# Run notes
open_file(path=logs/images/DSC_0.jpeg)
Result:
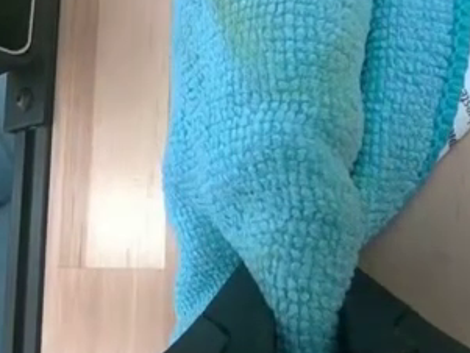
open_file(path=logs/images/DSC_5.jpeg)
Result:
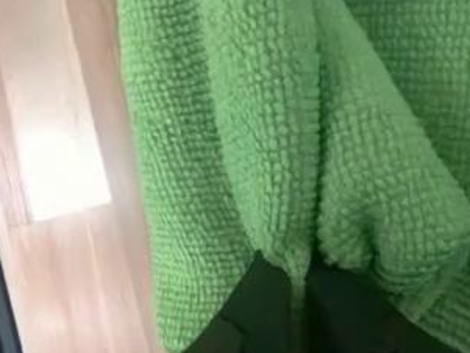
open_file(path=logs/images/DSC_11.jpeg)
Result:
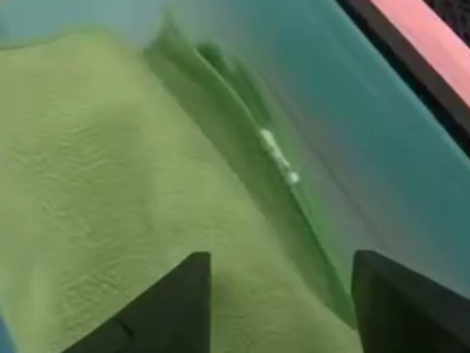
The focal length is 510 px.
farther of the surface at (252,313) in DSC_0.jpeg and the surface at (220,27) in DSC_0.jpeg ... The surface at (220,27) in DSC_0.jpeg
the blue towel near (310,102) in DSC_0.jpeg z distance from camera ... 0.094 m
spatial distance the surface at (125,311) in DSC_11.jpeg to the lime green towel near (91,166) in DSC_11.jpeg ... 0.069 m
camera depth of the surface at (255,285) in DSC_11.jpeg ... 0.123 m
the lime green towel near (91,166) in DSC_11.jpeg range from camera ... 0.136 m
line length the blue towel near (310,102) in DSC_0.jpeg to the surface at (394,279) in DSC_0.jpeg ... 0.055 m
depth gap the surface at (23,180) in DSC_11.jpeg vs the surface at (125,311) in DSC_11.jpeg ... 0.061 m
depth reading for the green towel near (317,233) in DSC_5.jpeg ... 0.102 m
